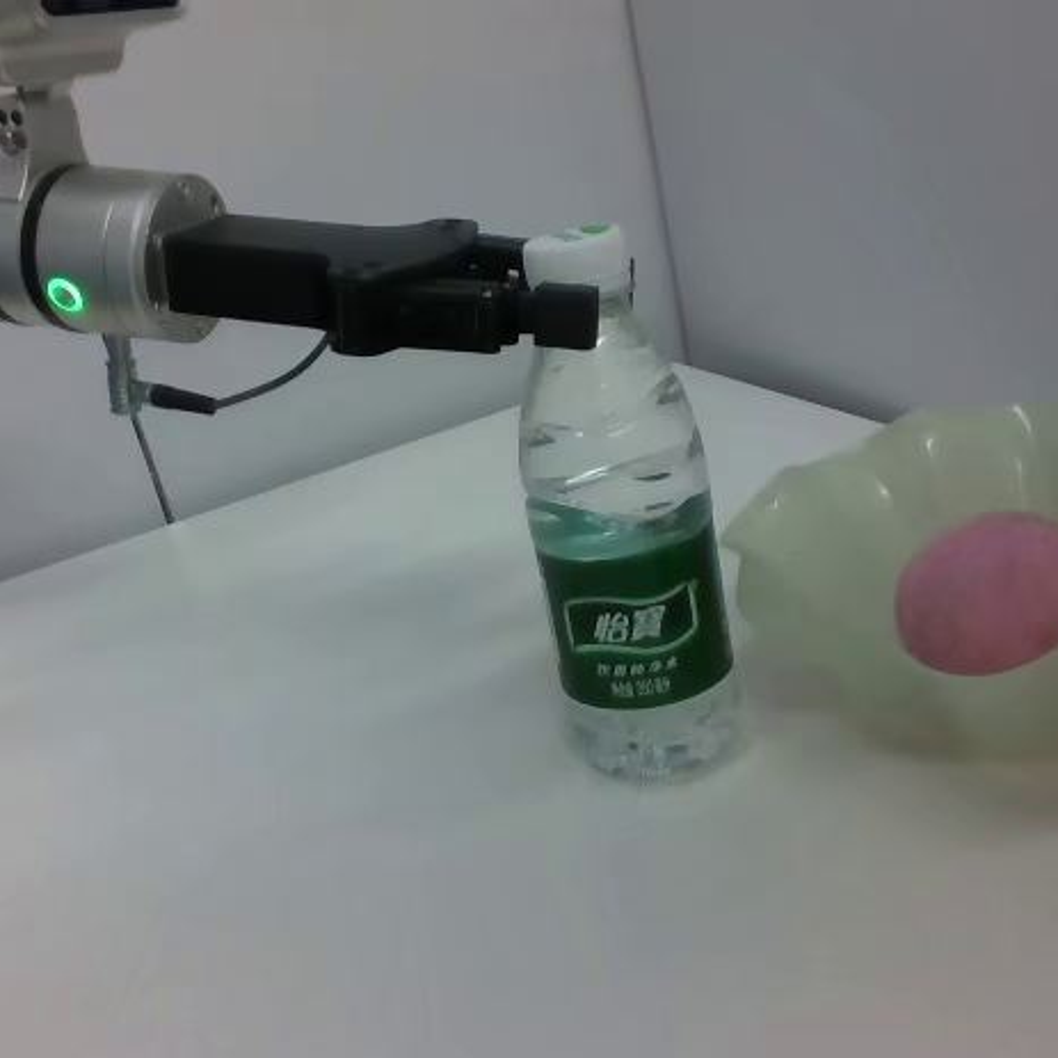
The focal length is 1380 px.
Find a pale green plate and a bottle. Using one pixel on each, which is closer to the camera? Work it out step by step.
Pale green plate: at (839, 595), depth ≈ 52.3 cm
Bottle: at (634, 574), depth ≈ 42.6 cm
Compare the depths: 42.6 < 52.3
Answer: bottle
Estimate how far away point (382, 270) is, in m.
0.411
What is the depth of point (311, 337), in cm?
86.2
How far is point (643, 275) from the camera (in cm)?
93.1
